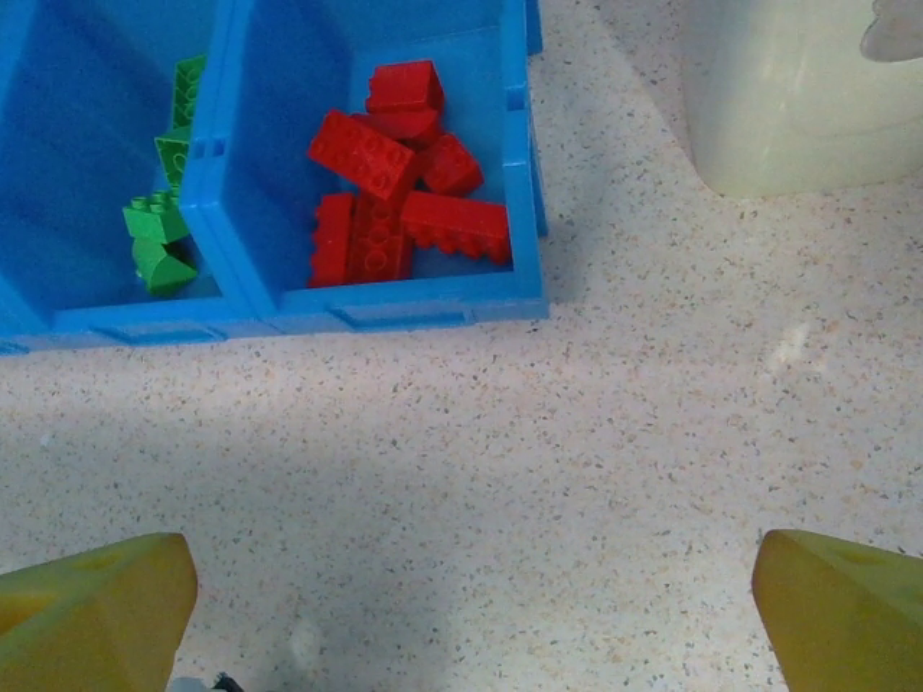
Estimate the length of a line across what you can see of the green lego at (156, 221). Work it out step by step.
Real span ≈ 2.9 cm
Edge pixels: (149, 198), (162, 242)
Apparent span = √((162 − 149)² + (242 − 198)²) = 46 px
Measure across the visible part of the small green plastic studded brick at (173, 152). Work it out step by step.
Real span ≈ 3.5 cm
Edge pixels: (173, 130), (173, 185)
Apparent span = 185 − 130 = 55 px
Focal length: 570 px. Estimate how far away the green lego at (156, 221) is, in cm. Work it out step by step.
Distance from the camera = focal length × real span ÷ apparent span = 570 × 2.9 ÷ 46 = 35.9 cm
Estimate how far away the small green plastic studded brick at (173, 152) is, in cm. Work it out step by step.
Distance from the camera = focal length × real span ÷ apparent span = 570 × 3.5 ÷ 55 = 36.3 cm
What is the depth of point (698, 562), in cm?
26.9
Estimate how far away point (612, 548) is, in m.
0.279
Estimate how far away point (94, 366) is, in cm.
38.8
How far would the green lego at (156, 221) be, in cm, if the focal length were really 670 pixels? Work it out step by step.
Distance from the camera = focal length × real span ÷ apparent span = 670 × 2.9 ÷ 46 = 42.2 cm
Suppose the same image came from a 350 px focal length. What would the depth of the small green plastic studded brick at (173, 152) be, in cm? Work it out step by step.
Distance from the camera = focal length × real span ÷ apparent span = 350 × 3.5 ÷ 55 = 22.3 cm
